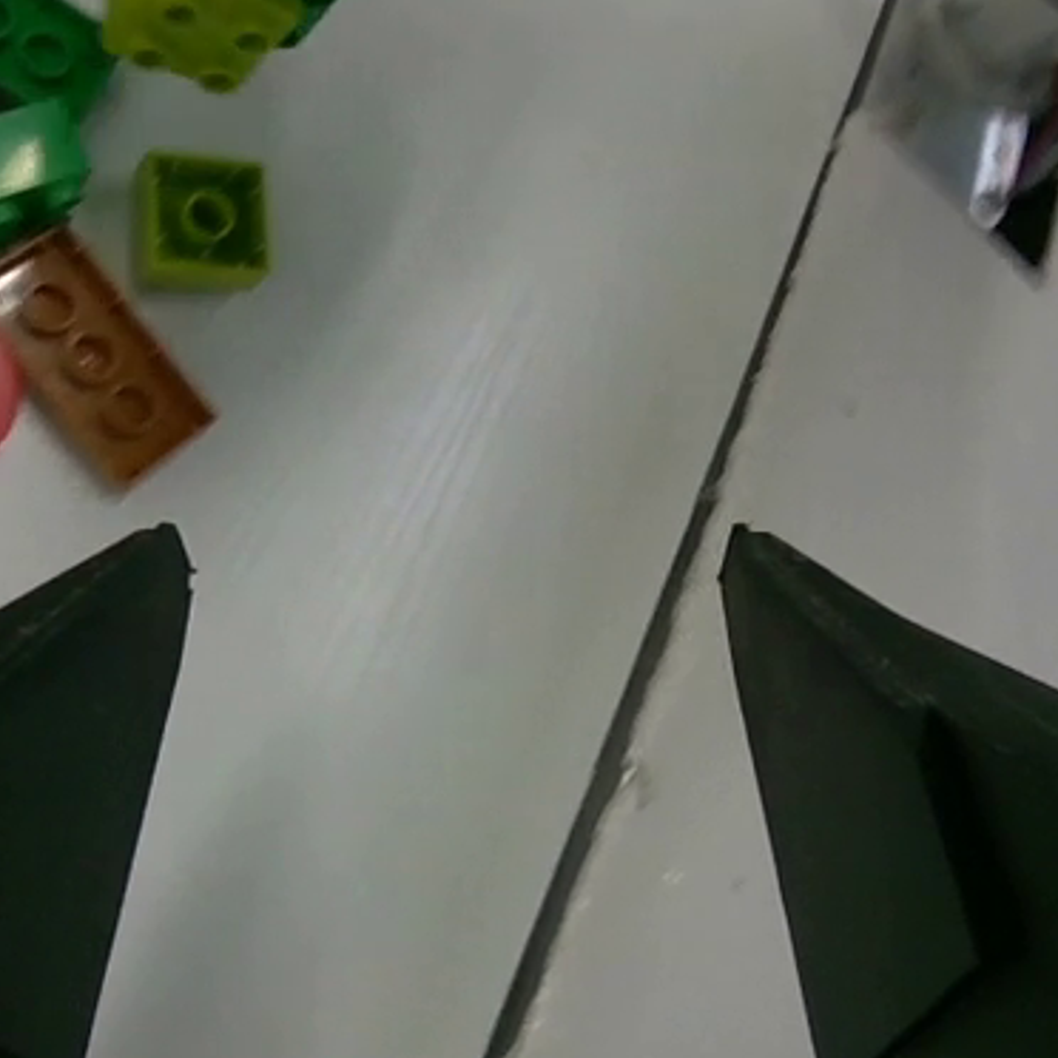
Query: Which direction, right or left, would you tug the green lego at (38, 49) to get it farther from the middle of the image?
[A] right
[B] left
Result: B
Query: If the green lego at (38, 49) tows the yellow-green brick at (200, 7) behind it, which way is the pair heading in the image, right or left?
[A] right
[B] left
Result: B
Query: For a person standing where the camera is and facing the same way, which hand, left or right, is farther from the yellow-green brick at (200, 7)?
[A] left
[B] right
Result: B
